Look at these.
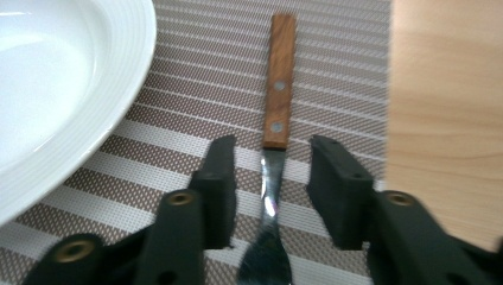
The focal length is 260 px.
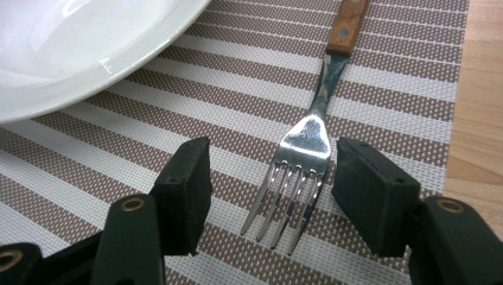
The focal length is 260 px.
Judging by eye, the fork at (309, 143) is 10.5 centimetres from the camera.
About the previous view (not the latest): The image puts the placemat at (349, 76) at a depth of 15.5 centimetres.
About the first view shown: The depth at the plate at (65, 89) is 15.1 centimetres.
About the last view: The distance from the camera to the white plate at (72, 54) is 16.8 centimetres.
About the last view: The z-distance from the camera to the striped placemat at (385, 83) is 12.4 centimetres.
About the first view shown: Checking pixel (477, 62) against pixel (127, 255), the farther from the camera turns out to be pixel (477, 62).
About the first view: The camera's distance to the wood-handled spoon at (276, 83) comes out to 14.3 centimetres.
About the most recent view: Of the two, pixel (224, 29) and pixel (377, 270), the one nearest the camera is pixel (377, 270).
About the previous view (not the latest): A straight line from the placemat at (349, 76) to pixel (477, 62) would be 8.1 centimetres long.
